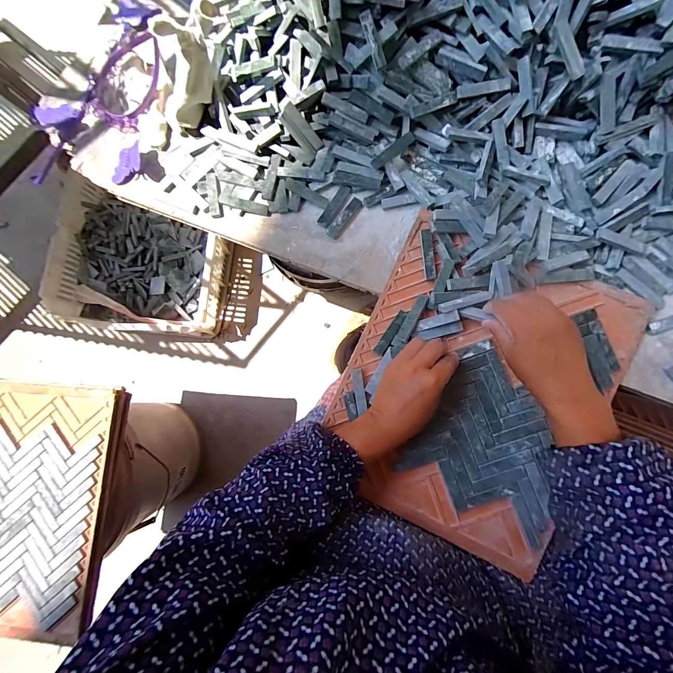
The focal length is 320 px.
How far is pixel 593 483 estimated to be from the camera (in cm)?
26.4

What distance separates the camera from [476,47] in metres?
0.380

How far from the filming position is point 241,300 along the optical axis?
33.69 inches

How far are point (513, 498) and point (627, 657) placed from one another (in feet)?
0.496

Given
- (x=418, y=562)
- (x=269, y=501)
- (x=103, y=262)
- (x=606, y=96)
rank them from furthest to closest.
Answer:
(x=103, y=262) > (x=606, y=96) > (x=418, y=562) > (x=269, y=501)

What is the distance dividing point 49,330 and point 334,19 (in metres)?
0.760

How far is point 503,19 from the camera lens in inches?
14.77

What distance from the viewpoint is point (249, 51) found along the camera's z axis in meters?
0.417

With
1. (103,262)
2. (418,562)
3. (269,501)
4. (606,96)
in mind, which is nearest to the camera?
(269,501)

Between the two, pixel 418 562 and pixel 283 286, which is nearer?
pixel 418 562

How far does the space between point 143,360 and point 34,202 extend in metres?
0.481

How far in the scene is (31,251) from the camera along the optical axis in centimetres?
75.1

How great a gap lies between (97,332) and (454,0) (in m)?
0.863

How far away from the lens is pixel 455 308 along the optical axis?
1.249 ft

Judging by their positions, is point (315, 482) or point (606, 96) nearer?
point (315, 482)

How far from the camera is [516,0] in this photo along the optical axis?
14.33 inches

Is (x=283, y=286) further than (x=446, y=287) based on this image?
Yes

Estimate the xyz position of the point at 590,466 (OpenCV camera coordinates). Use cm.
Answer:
(21.0, 10.7, 26.7)

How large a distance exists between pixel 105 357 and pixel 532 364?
2.768 feet

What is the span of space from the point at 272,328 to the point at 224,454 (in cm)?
34.4

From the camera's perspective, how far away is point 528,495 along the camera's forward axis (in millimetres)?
377

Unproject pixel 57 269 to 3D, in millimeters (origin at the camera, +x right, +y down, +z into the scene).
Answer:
(-567, -136, 656)

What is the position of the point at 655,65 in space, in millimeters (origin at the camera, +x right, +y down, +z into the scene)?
(350, -297, 354)
